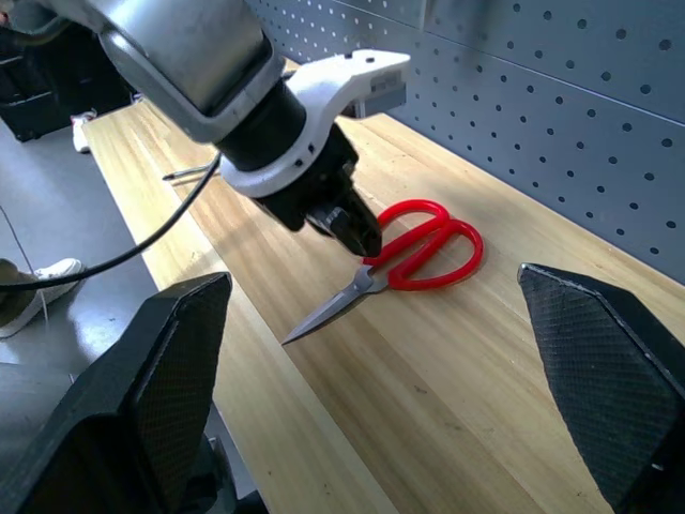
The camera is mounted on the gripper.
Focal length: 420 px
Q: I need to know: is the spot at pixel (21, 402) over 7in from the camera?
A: yes
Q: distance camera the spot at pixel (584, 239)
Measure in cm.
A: 31.9cm from the camera.
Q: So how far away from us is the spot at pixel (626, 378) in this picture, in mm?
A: Somewhere near 66mm.
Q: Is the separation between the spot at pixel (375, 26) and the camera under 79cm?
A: yes
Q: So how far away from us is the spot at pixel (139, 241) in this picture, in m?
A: The spot at pixel (139, 241) sits about 0.374m away.
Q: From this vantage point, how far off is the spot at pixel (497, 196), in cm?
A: Close to 36.2cm.
